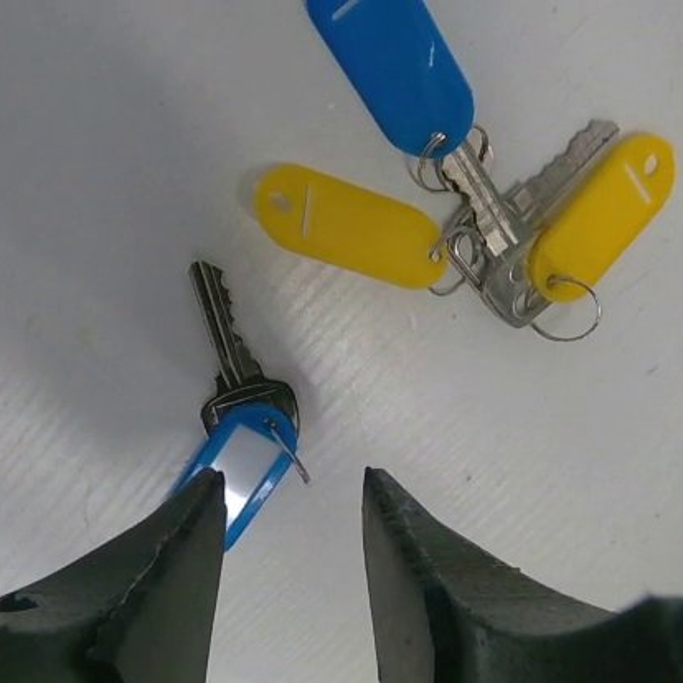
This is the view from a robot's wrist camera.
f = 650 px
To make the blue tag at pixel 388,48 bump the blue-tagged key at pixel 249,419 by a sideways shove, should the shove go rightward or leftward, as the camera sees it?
leftward
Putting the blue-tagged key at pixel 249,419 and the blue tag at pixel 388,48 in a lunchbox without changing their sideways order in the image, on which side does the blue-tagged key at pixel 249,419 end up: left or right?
left
